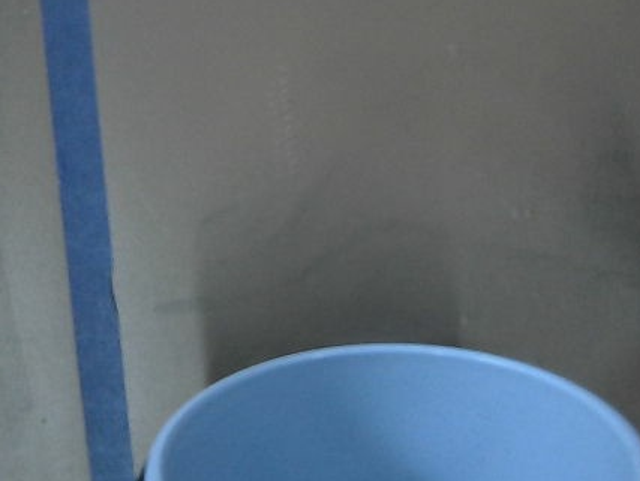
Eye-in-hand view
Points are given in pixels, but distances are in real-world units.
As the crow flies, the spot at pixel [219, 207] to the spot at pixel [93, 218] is 2.8 centimetres.
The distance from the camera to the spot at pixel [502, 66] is 14.4 centimetres.
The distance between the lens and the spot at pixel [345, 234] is 15.1 centimetres.
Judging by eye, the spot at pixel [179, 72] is 14.6 centimetres from the camera.
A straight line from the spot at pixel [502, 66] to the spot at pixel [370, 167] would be 3.5 centimetres long.
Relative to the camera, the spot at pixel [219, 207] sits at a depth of 15.0 centimetres.
